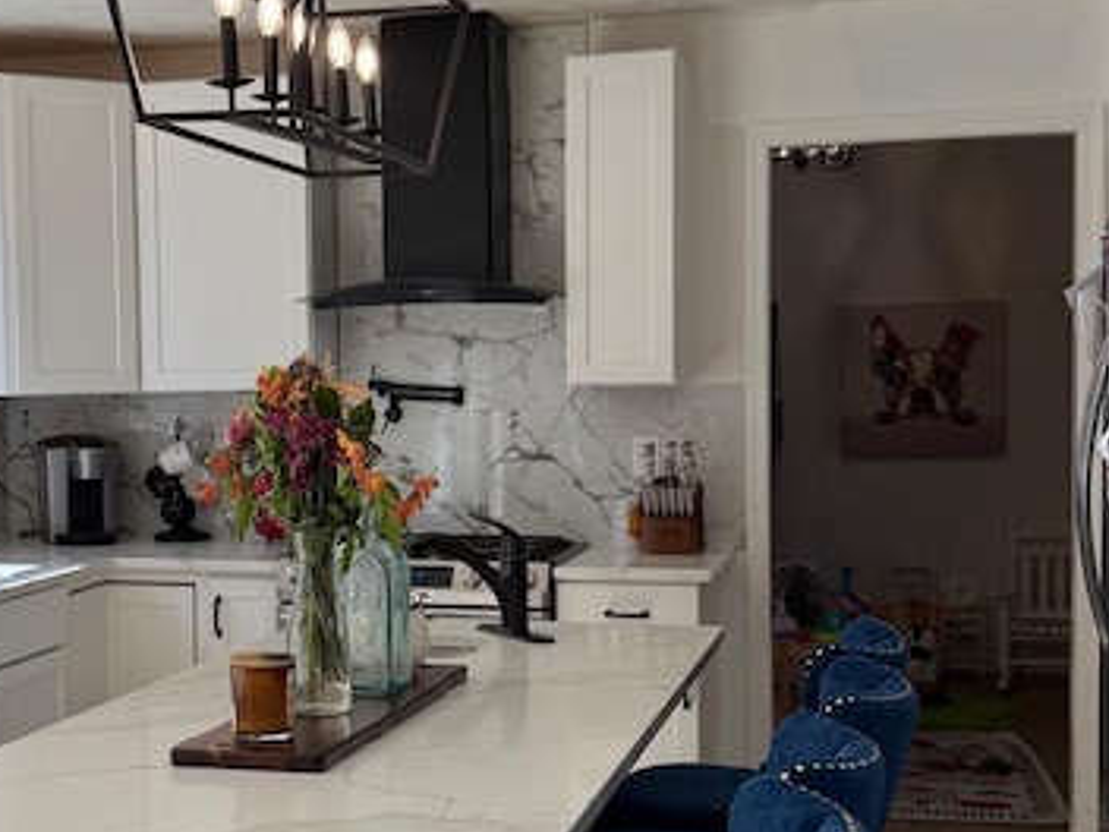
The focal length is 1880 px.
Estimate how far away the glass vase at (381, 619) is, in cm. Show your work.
Endpoints: (373, 541), (379, 699)
Real span ≈ 24.6 cm
Apparent span = √((379 - 373)² + (699 - 541)²) = 158 px
Distance from the camera = focal length × real span / apparent span = 1880 × 24.6 / 158 = 292.7 cm
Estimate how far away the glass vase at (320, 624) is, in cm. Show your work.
Endpoints: (311, 531), (324, 716)
Real span ≈ 26.8 cm
Apparent span = √((324 - 311)² + (716 - 531)²) = 185 px
Distance from the camera = focal length × real span / apparent span = 1880 × 26.8 / 185 = 272.3 cm
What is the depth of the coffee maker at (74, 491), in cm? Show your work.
Endpoints: (79, 438), (79, 545)
Real span ≈ 33.7 cm
Apparent span = 545 - 438 = 107 px
Distance from the camera = focal length × real span / apparent span = 1880 × 33.7 / 107 = 592.1 cm
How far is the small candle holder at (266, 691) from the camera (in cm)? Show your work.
Endpoints: (261, 650), (261, 743)
Real span ≈ 12.6 cm
Apparent span = 743 - 650 = 93 px
Distance from the camera = focal length × real span / apparent span = 1880 × 12.6 / 93 = 254.7 cm
